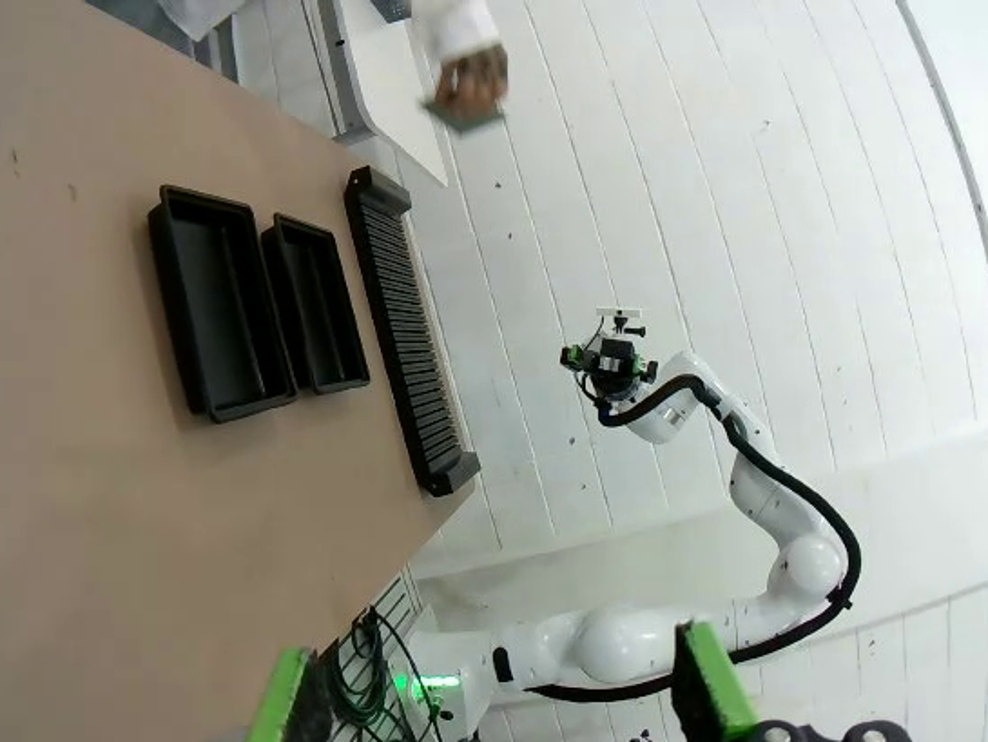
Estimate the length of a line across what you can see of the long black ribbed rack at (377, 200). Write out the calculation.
Physical size ~ 47.7 cm
Edge pixels: (367, 167), (452, 491)
Size in pixels = sqrt((452 - 367)**2 + (491 - 167)**2) = 335 px
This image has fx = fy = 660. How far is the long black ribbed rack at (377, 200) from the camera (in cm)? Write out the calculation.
Depth = focal length * physical size / size in pixels = 660 * 47.7 / 335 = 94.0 cm
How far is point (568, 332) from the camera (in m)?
2.040
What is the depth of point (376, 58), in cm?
121.7
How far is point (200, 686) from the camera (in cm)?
39.0
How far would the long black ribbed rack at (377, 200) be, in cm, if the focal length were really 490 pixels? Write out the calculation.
Depth = focal length * physical size / size in pixels = 490 * 47.7 / 335 = 69.8 cm
